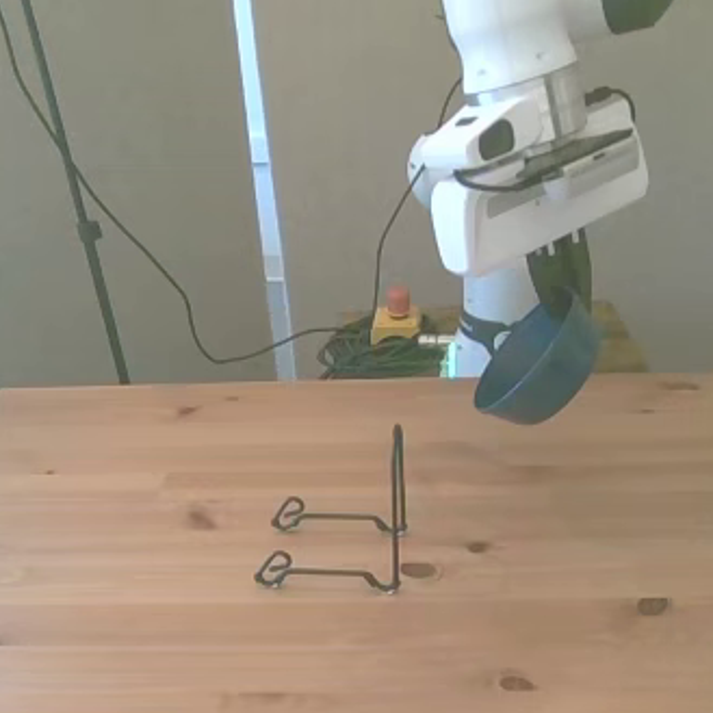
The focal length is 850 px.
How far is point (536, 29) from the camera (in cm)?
59.9
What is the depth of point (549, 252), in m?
0.686
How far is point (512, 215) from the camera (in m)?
0.652
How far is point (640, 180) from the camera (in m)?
0.707
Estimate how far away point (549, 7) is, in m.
0.597
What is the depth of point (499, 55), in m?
0.607
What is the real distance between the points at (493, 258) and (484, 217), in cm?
3.2
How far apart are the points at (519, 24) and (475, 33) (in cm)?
3.1
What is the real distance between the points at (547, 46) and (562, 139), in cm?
6.8
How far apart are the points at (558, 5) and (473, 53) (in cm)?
6.6
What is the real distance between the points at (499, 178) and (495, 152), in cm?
2.4
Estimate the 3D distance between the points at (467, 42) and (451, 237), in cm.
13.8
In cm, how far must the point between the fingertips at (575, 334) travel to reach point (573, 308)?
3.1
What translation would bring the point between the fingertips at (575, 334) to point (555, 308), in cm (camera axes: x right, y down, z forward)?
-2.0, -2.0, -1.7
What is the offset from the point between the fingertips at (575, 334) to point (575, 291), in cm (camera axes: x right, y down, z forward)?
-0.6, -3.3, -2.4
